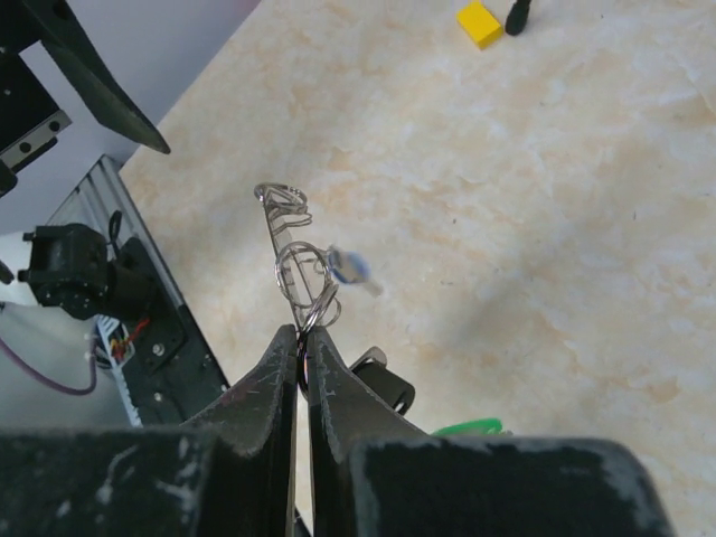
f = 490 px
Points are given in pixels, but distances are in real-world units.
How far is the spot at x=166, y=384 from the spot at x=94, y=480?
The Euclidean distance from the spot at x=166, y=384 to the spot at x=94, y=480 measures 54.2 centimetres.
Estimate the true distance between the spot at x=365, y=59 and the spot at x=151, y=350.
A straight line from the spot at x=365, y=59 to the spot at x=151, y=350 would be 41.4 centimetres long.
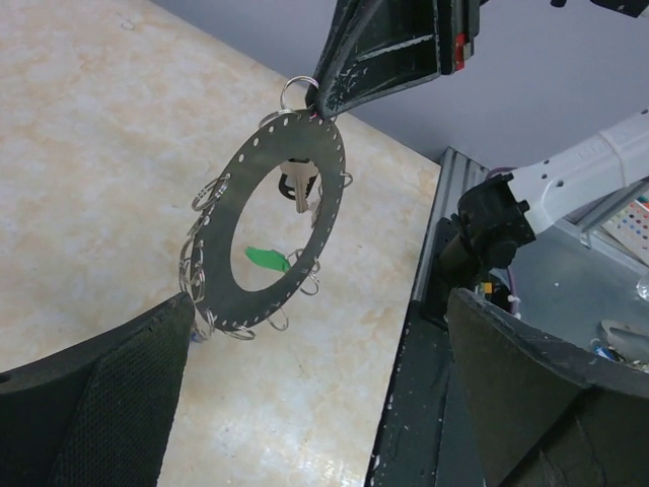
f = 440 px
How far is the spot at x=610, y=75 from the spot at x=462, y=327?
The Euclidean distance from the spot at x=610, y=75 to the spot at x=462, y=327 measures 71.7 centimetres.
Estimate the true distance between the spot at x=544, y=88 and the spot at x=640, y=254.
A straight line from the spot at x=544, y=88 to the spot at x=640, y=254 would be 39.3 centimetres long.
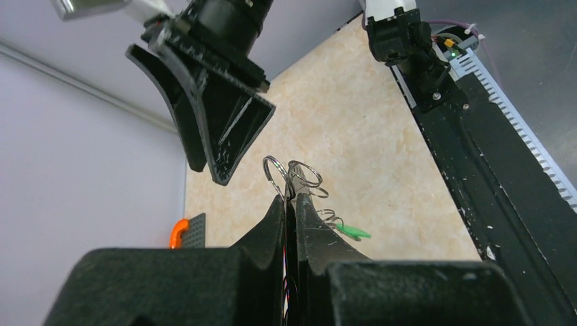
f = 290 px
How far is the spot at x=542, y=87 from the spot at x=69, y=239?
The Euclidean distance from the spot at x=542, y=87 to the spot at x=69, y=239 measures 95.1 centimetres.
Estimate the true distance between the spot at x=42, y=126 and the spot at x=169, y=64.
A straight line from the spot at x=42, y=126 to the spot at x=169, y=64 would be 74.6 centimetres long.
